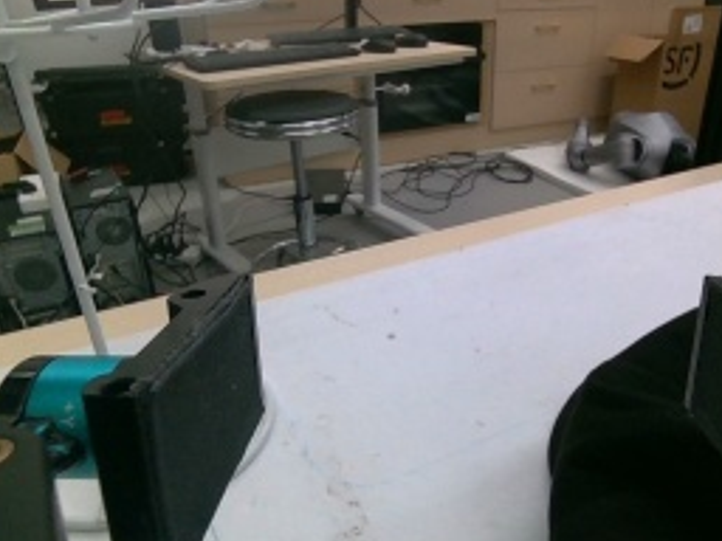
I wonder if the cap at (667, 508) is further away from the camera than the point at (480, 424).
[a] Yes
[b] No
b
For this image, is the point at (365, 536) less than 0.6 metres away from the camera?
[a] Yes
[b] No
a
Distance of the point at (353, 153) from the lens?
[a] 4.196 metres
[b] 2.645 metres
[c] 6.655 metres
b
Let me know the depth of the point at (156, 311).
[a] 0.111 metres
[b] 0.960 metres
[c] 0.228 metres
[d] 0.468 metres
d
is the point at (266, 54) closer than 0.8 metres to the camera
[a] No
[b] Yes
a
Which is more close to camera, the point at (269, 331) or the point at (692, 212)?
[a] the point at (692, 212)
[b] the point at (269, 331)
b
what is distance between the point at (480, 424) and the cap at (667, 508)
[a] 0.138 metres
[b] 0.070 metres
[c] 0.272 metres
a
